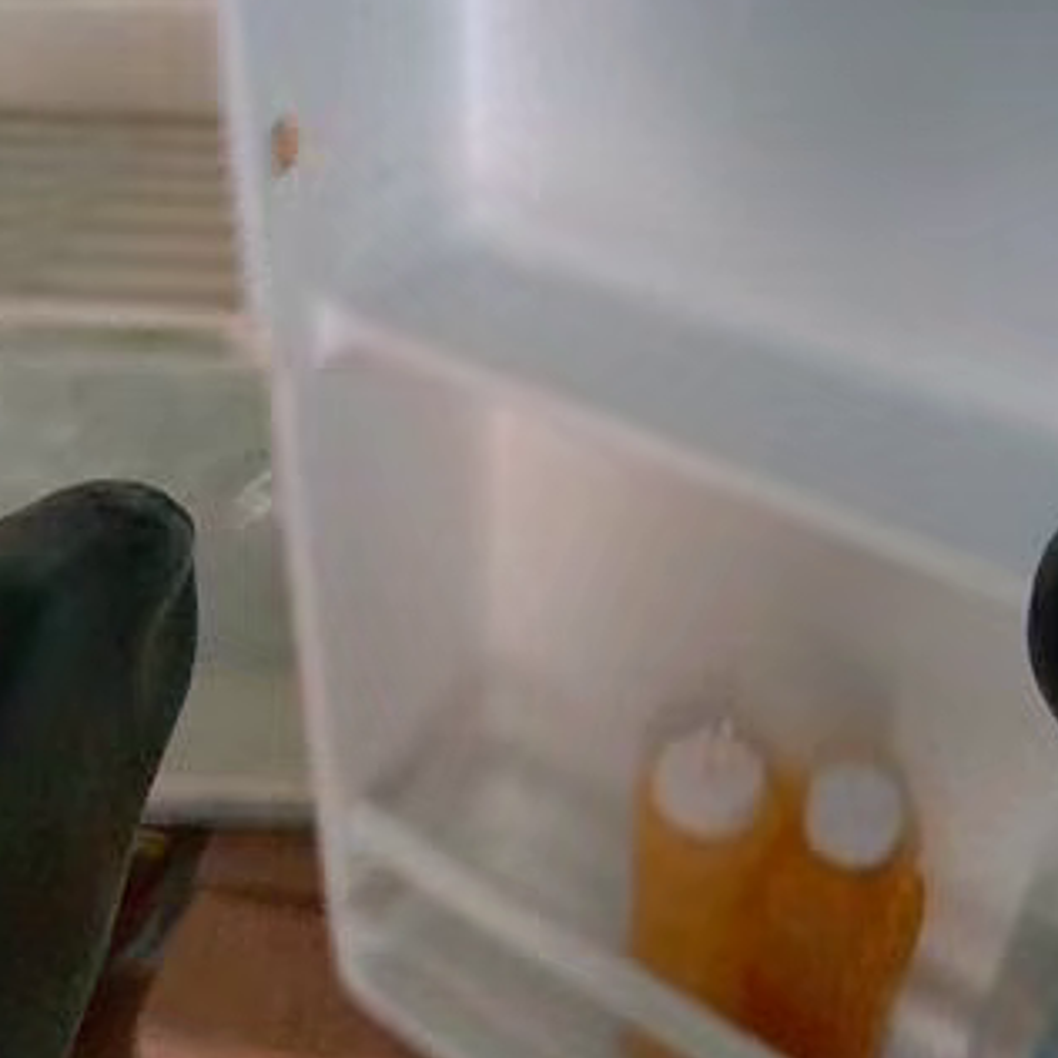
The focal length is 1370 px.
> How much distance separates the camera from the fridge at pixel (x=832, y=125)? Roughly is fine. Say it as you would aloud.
thirty-five centimetres
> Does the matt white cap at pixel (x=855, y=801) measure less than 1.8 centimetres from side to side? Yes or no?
no
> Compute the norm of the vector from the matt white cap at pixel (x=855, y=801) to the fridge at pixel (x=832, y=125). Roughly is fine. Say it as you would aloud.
twenty-two centimetres
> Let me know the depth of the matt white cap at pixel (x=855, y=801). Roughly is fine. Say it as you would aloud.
forty-five centimetres
